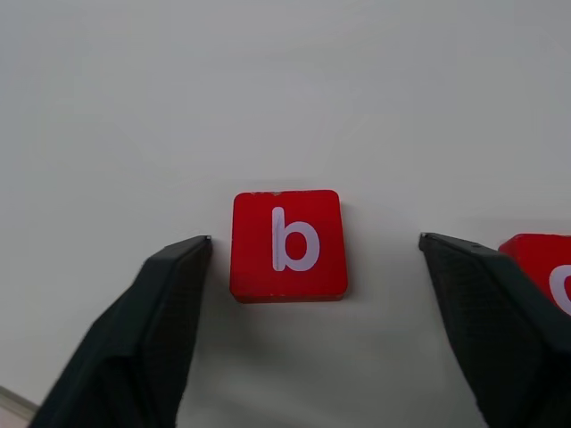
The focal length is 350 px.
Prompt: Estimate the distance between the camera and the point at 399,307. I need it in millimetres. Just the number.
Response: 100

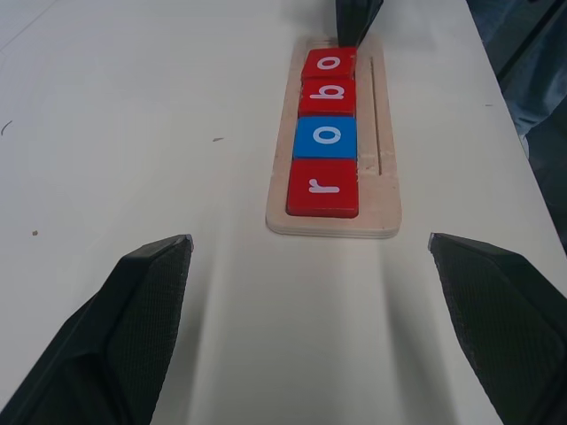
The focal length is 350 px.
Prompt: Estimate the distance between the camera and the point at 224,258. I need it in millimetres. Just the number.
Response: 162

